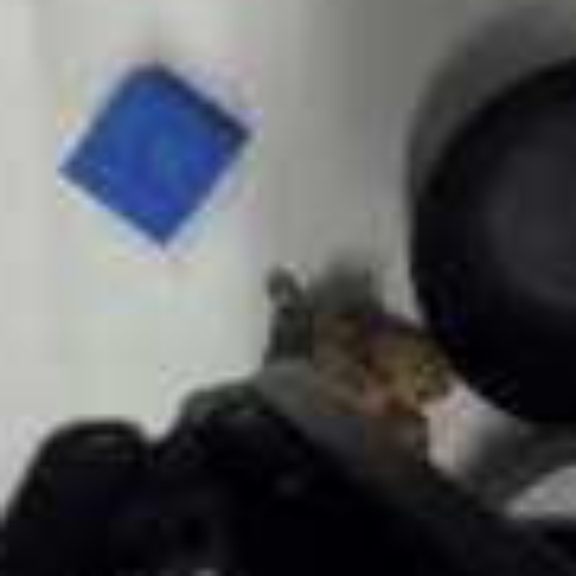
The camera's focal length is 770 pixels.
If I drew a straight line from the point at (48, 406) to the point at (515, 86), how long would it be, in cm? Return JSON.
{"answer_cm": 30.4}

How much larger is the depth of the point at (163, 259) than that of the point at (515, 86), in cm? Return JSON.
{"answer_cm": 11.1}

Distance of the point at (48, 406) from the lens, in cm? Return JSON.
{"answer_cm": 44.9}

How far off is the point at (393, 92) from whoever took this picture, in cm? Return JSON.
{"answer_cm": 37.3}

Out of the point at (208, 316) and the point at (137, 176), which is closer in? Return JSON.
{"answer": "point at (137, 176)"}

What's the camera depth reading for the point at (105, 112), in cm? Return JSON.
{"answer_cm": 34.1}

